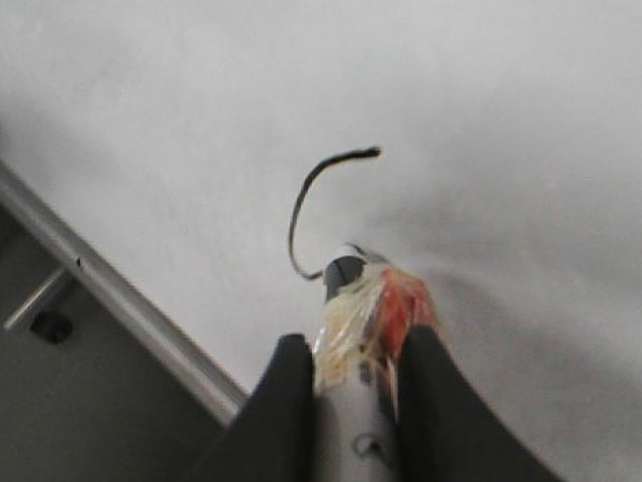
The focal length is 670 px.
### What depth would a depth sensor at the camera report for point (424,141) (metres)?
0.187 metres

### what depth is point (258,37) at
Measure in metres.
0.210 metres

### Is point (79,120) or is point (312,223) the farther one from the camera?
point (79,120)

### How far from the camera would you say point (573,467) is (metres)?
0.195 metres

